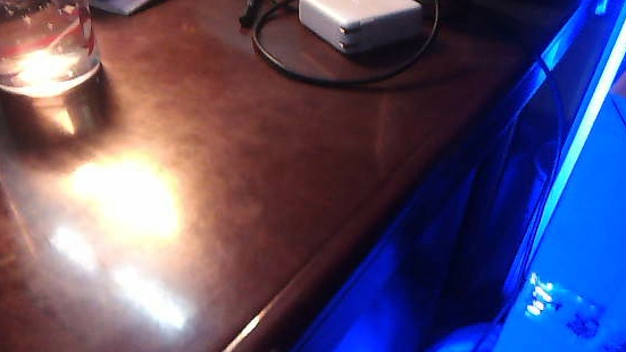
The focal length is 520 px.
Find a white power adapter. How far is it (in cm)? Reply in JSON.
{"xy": [358, 15], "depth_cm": 40.5}
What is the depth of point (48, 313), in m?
0.21
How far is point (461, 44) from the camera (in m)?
0.43
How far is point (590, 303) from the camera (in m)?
0.38
